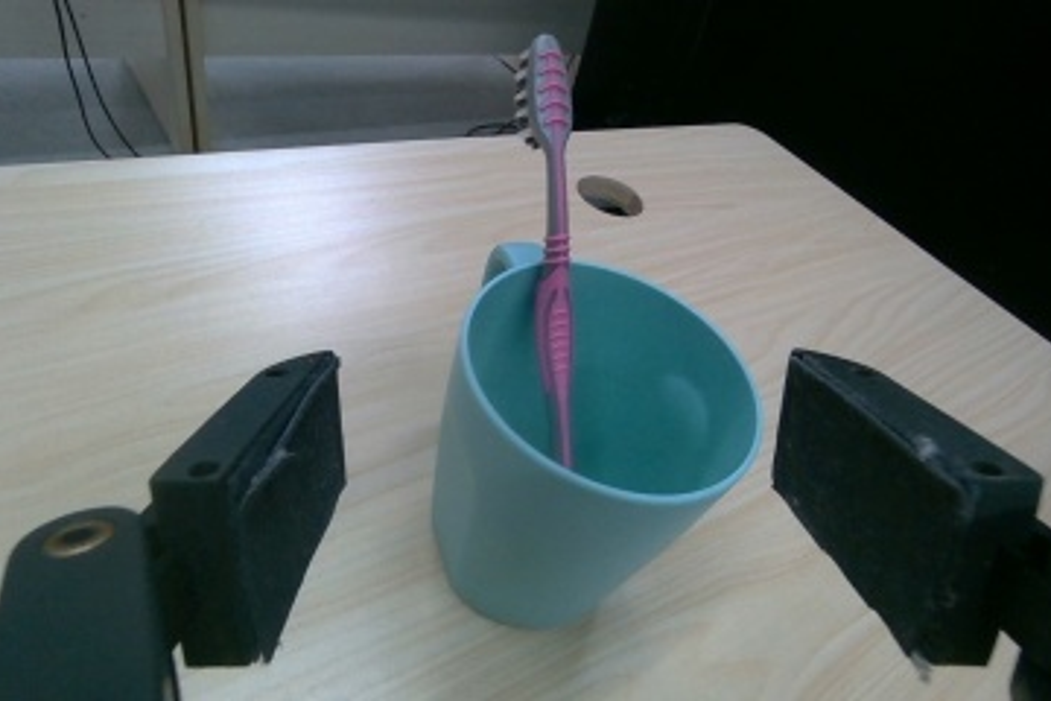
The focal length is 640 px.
**Am I right that the teal cup @ 547,530 is wider than 6 inches? (yes/no)**
no

**What is the longest measurement of the teal cup @ 547,530? Roughly is fine.**
about 5 inches

